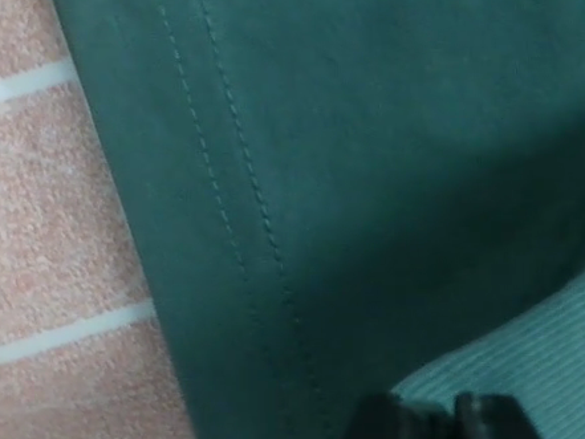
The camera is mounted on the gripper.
- How far into the scene is the point at (423,73), counting from the camera? Measure in meters.
= 0.178
- Give an estimate of the distance between the point at (161,280) and the point at (423,73). Measure in meters.
= 0.051
- the depth at the point at (463,45)? Measure in meters.
= 0.177
